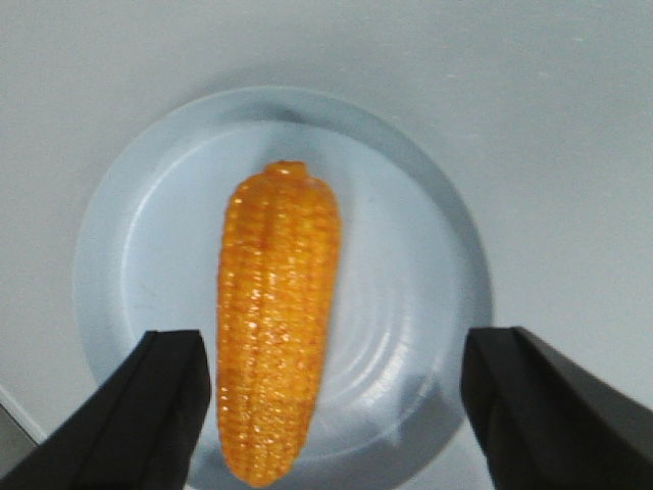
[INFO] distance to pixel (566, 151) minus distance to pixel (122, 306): -0.05m.
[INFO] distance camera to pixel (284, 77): 0.21m.
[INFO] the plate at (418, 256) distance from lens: 0.21m.
